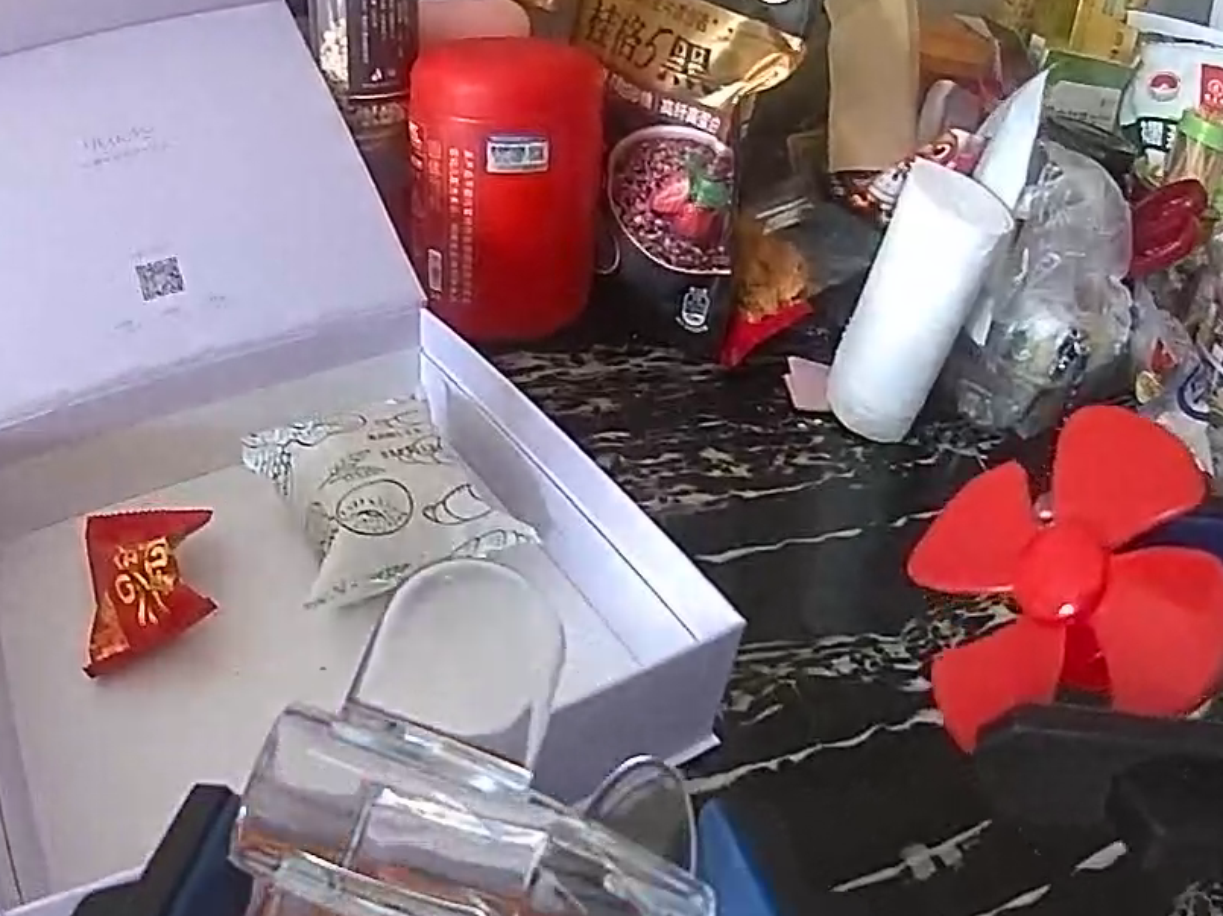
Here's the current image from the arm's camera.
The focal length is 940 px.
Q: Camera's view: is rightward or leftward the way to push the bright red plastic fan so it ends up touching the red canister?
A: leftward
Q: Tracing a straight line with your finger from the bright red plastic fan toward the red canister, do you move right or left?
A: left
